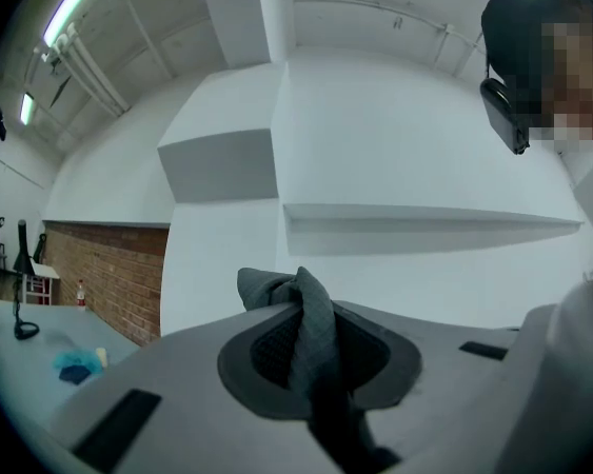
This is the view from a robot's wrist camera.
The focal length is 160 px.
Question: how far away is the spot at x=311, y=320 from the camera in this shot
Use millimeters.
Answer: 91 mm

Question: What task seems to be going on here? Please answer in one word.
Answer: Grasping

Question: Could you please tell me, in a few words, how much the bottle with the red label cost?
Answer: Can't tell from the photo.

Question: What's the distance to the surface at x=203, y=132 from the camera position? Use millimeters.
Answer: 423 mm

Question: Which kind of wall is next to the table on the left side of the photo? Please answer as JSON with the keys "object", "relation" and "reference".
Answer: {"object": "brick wall", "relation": "next to", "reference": "table"}

